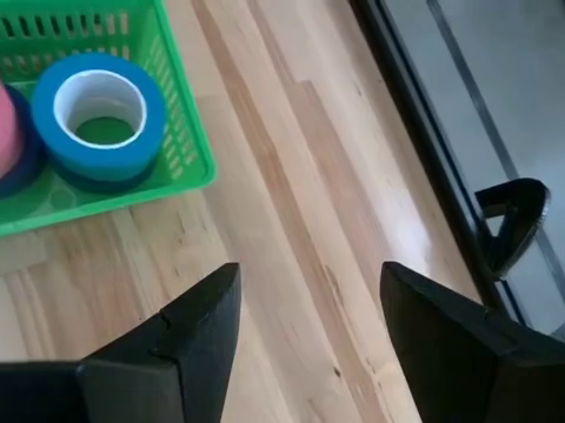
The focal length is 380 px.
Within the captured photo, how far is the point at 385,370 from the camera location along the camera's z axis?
26.5cm

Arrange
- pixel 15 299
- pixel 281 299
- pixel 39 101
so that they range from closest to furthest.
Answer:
pixel 39 101
pixel 15 299
pixel 281 299

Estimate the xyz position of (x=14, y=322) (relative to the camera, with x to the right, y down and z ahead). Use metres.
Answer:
(-0.139, 0.058, 0.194)

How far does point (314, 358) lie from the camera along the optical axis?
0.249 meters

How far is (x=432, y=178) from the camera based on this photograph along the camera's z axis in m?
0.318

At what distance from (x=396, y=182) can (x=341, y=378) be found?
0.154m

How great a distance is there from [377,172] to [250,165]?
0.344 ft

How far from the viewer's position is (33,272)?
20.2cm

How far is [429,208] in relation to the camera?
12.32 inches

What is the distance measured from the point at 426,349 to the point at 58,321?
0.195m

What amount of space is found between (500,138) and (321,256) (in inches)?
64.86

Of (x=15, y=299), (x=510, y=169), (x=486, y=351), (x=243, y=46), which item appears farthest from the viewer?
(x=510, y=169)

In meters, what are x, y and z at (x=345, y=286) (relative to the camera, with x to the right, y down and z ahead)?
(0.044, 0.053, 0.269)

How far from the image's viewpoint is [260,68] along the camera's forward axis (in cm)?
28.5

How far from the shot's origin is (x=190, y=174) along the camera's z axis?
21.0 centimetres

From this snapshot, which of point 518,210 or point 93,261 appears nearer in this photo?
point 93,261

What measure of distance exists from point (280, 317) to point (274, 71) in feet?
0.593

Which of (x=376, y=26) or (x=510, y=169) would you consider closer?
(x=376, y=26)

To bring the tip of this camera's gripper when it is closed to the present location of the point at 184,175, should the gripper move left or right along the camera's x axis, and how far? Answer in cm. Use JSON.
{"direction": "left", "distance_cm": 6.6}

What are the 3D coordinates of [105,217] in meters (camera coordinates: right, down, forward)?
(-0.104, 0.004, 0.222)

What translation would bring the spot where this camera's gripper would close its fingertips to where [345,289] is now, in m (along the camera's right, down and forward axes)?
(0.035, 0.036, 0.159)

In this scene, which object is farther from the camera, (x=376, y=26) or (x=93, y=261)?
(x=376, y=26)

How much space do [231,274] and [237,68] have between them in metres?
0.218

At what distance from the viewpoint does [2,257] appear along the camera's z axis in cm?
19.9

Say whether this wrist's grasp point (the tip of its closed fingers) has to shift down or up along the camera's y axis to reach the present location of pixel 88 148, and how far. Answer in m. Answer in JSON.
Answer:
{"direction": "up", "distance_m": 0.049}

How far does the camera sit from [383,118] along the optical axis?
31.7cm

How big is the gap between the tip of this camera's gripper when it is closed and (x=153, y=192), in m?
0.104
